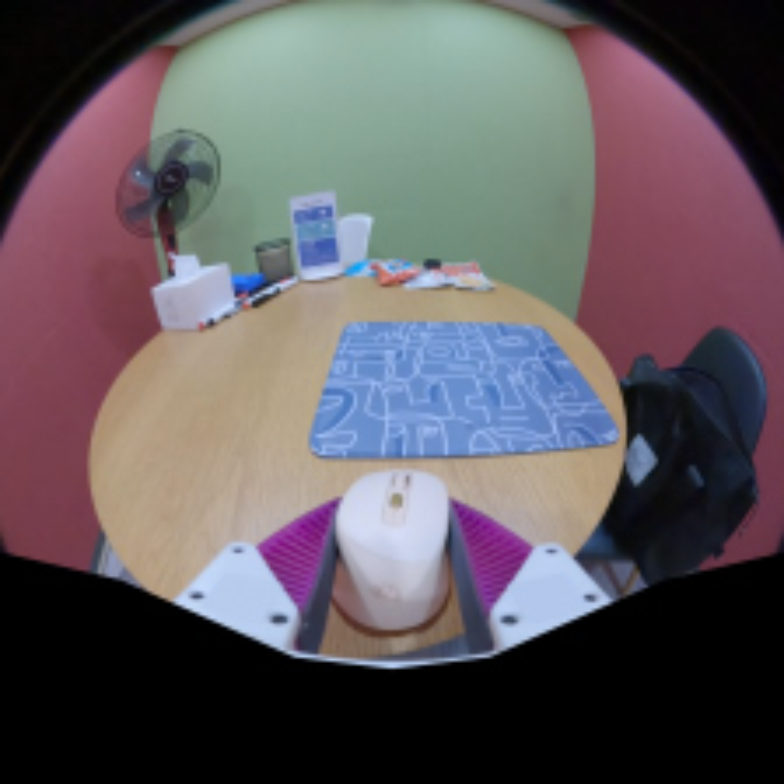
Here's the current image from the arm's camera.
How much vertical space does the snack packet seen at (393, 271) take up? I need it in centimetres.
2.9 centimetres.

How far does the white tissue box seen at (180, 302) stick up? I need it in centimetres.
9.3 centimetres.

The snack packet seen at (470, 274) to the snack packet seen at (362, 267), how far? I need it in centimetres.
25.8 centimetres.

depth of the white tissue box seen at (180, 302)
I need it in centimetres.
44.8 centimetres.

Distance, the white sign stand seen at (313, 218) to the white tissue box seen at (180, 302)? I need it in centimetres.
32.8 centimetres.

